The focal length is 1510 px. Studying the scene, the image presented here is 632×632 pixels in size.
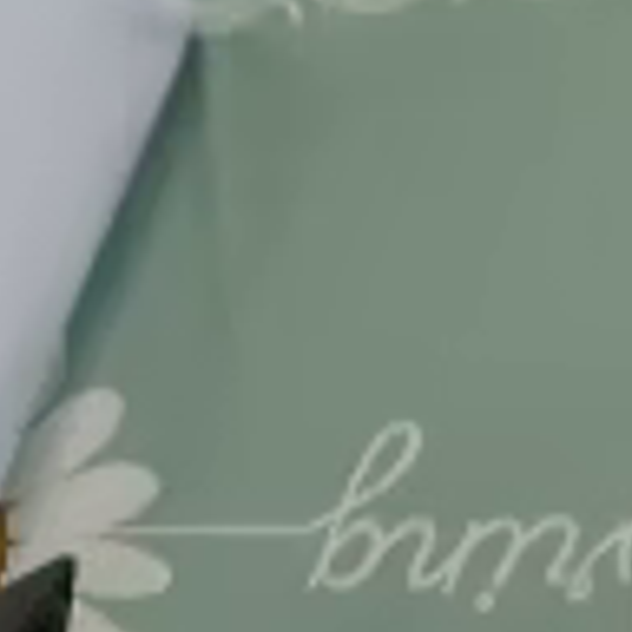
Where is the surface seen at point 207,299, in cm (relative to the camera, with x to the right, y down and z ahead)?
(-2.5, -0.4, 34.2)

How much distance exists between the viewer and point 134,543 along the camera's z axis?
358 mm

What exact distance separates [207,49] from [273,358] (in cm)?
7.0

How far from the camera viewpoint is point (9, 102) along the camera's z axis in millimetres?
349

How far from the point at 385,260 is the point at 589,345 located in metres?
0.048

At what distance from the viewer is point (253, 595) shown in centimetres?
34.8

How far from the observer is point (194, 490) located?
1.149 ft

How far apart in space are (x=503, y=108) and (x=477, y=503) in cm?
8.4

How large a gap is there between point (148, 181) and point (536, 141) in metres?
0.090

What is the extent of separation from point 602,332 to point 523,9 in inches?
2.70

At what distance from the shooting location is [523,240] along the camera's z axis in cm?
31.4

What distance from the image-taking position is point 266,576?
0.346m

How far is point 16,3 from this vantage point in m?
0.344

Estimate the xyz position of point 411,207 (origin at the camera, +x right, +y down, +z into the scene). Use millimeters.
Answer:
(20, -23, 322)

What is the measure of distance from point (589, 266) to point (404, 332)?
0.140ft

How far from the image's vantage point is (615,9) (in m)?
0.303

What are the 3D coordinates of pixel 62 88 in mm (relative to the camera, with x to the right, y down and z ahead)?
(-58, -52, 344)

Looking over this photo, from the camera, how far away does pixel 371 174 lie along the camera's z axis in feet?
1.065
